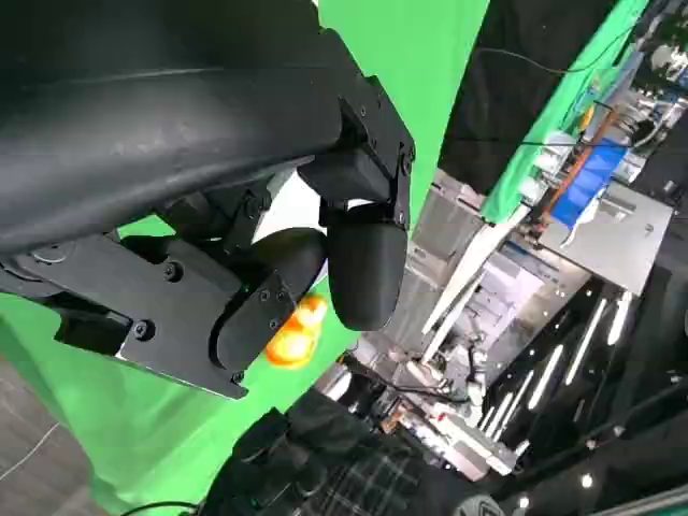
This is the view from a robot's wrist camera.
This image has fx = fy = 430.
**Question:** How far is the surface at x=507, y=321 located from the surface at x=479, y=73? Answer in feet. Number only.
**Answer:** 15.5

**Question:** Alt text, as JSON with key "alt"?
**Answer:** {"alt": "Black robot gripper above a green surface with an orange object, with a busy workshop tilted in the background"}

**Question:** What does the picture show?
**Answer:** A black robotic gripper is over a bright green surface with a shiny orange object on it, in a cluttered indoor workspace seen at a tilted angle.

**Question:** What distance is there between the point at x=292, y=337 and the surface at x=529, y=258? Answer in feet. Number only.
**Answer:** 17.3

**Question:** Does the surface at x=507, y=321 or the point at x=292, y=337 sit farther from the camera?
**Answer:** surface at x=507, y=321

